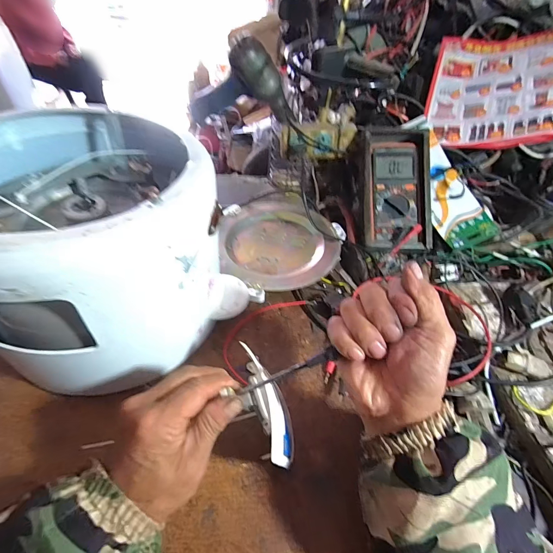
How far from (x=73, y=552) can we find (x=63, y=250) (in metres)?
0.19

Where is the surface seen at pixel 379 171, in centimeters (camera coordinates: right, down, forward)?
(17.6, -17.9, 52.6)

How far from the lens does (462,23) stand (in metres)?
0.72

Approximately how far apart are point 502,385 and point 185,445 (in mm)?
359

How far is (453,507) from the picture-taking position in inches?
8.44

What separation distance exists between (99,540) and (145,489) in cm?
3.5

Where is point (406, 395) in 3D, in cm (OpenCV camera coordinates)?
(9.7, 9.0, 23.2)

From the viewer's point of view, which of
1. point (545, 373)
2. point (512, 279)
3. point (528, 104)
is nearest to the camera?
point (545, 373)

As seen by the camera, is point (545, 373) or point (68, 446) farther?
point (545, 373)

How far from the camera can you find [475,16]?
0.71m

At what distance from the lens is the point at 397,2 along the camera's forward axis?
0.83 metres

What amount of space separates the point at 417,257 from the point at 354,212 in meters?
0.14

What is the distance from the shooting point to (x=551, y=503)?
0.31 meters

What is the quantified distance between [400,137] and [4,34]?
2.49 meters

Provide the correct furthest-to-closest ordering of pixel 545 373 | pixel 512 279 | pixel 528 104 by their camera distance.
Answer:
1. pixel 528 104
2. pixel 512 279
3. pixel 545 373

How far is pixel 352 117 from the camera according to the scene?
60.6cm

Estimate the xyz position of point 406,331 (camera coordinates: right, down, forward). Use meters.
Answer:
(0.102, 0.043, 0.242)

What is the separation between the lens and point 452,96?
0.64 metres

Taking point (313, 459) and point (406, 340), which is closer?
point (406, 340)

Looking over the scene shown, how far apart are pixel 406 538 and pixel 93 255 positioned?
0.949ft

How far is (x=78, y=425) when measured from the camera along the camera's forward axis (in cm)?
31.8

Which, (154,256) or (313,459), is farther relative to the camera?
(313,459)

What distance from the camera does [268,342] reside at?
0.41 m
